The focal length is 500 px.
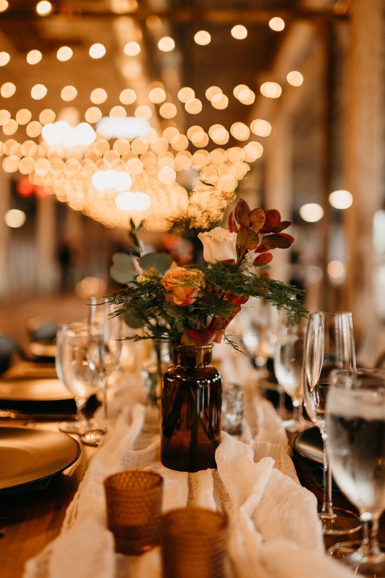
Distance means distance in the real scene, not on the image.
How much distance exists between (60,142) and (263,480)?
520 centimetres

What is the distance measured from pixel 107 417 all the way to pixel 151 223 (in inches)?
20.1

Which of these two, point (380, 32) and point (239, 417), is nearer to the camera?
point (239, 417)

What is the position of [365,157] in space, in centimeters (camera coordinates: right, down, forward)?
(131, -100, 382)

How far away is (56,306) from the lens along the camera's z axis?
991 centimetres

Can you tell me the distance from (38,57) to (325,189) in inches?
107

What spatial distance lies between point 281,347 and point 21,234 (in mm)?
14032

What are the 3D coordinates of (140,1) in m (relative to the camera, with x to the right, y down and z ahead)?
(-0.47, -2.64, 4.62)

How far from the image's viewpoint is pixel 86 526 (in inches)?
24.5

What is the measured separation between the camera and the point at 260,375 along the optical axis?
6.02ft

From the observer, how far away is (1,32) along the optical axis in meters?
5.18

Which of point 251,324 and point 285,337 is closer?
point 285,337

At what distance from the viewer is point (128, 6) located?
3.96 meters

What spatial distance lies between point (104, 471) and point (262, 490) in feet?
0.96

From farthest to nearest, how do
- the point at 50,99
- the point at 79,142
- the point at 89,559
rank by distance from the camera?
the point at 50,99
the point at 79,142
the point at 89,559

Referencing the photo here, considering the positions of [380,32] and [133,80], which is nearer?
[380,32]

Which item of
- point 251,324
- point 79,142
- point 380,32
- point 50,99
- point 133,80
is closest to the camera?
point 251,324

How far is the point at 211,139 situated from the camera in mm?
9523

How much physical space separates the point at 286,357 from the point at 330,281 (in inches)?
158

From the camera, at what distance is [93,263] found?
20969 millimetres

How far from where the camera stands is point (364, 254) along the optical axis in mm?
3836

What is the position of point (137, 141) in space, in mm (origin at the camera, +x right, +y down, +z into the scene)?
(-817, -2201, 7523)

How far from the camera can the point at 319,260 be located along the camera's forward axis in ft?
16.9
